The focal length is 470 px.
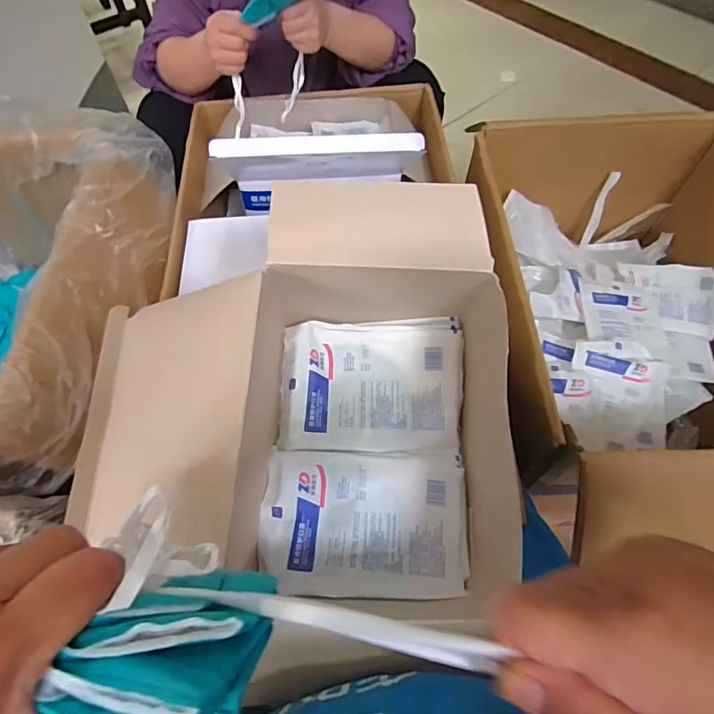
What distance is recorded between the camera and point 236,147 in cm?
55.8

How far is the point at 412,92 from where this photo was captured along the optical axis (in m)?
0.86

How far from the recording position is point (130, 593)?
0.18 m

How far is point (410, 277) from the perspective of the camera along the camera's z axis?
425 mm

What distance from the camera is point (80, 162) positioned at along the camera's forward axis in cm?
77.7

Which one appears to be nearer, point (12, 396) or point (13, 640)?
point (13, 640)

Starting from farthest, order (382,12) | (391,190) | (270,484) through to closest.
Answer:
(382,12)
(270,484)
(391,190)

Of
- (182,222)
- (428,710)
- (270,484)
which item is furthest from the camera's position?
(182,222)

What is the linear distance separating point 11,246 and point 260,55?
0.67m

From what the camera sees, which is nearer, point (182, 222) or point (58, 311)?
point (58, 311)

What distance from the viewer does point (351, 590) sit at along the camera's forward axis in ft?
1.37

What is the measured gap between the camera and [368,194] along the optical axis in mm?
391

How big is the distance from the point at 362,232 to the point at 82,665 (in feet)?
1.08

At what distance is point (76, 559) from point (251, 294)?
0.800 feet

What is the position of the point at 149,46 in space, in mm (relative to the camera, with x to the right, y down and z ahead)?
(-371, -556, 825)

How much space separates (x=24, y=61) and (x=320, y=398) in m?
1.36

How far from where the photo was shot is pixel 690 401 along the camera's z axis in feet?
2.59

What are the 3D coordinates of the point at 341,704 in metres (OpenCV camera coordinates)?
(-0.009, 0.206, 0.282)

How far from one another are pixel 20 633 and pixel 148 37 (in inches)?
38.10

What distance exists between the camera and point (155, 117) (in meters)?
0.92

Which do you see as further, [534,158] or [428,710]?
[534,158]

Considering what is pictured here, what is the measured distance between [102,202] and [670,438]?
1070 mm

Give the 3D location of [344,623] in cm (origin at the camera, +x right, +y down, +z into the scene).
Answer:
(-0.5, 10.7, 19.0)
